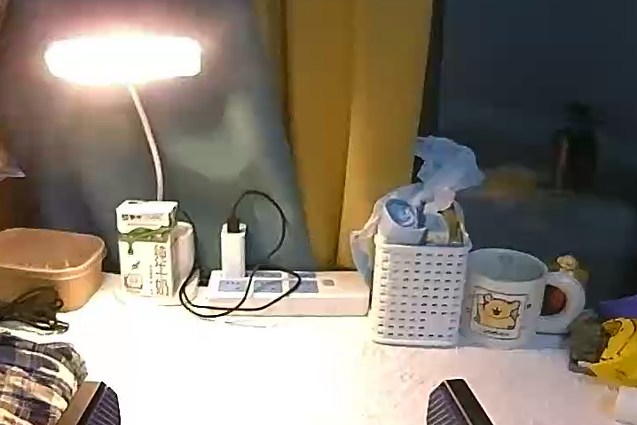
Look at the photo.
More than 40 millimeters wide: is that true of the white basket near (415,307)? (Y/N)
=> Y
